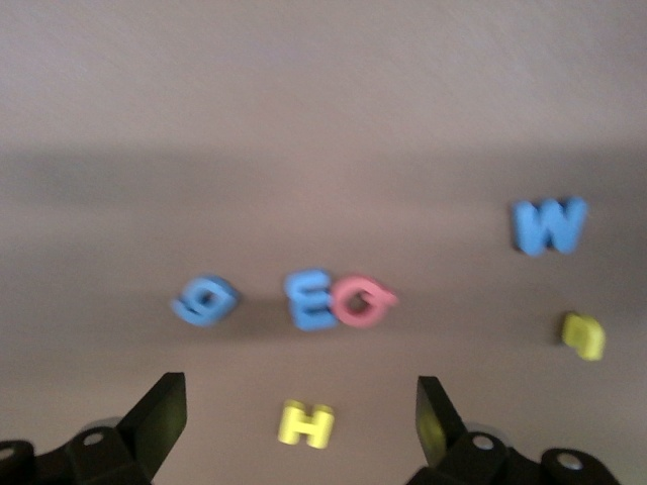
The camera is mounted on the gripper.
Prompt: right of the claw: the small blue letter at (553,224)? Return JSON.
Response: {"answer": true}

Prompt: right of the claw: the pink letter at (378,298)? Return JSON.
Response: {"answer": true}

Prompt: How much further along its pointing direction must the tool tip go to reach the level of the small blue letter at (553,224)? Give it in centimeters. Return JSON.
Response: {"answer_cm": 6.5}

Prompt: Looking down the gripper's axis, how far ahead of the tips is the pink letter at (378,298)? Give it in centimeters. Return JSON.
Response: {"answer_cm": 7.6}

